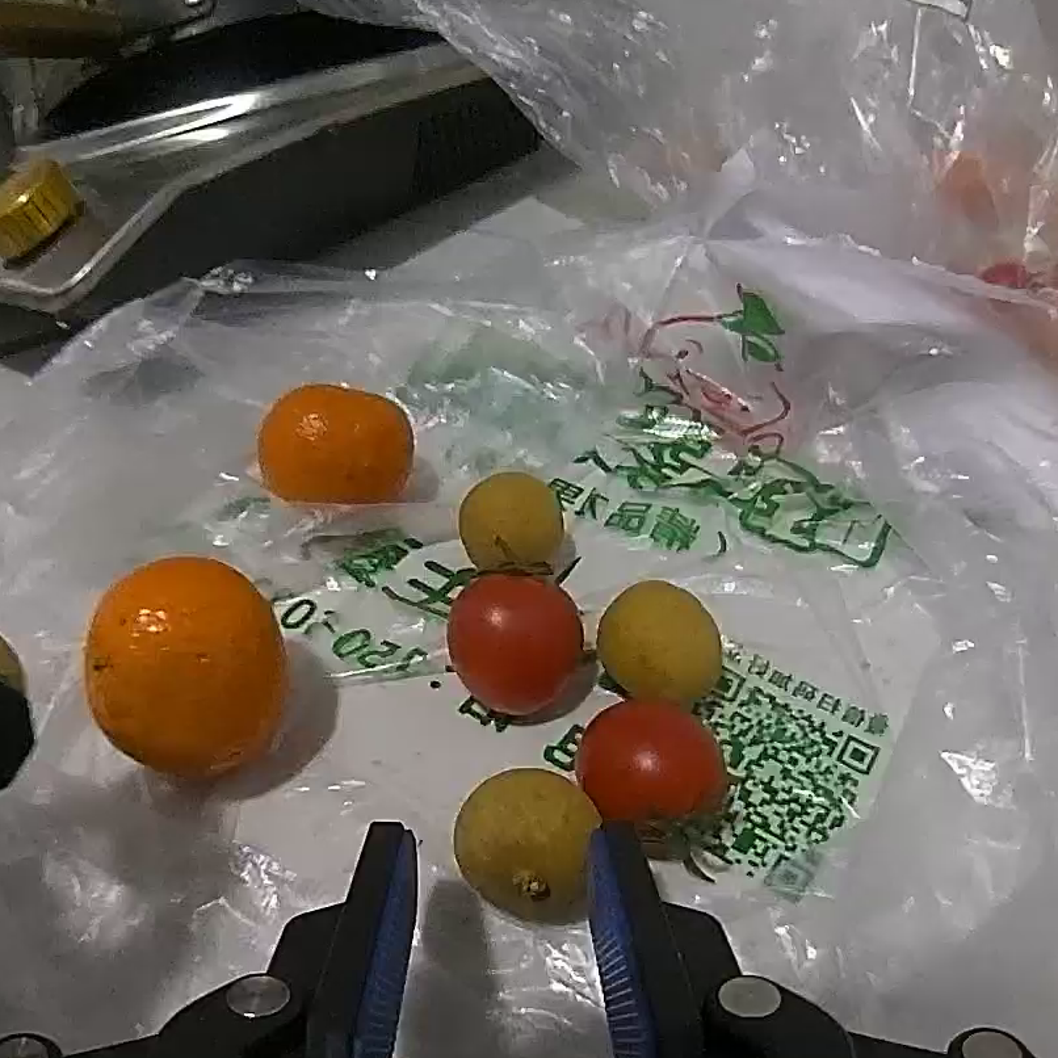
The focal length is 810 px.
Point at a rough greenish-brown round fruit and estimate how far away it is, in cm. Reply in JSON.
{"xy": [523, 830], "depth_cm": 12.9}
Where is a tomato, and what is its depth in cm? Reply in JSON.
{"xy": [515, 634], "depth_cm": 15.9}
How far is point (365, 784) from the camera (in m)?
0.16
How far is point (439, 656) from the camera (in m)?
0.18
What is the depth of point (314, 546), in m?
0.21
